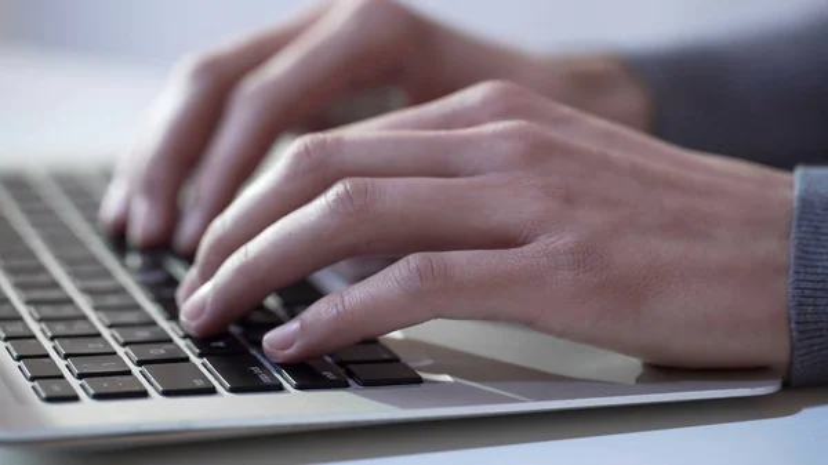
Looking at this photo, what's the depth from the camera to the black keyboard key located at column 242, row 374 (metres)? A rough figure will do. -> Roughly 0.34 metres from the viewpoint.
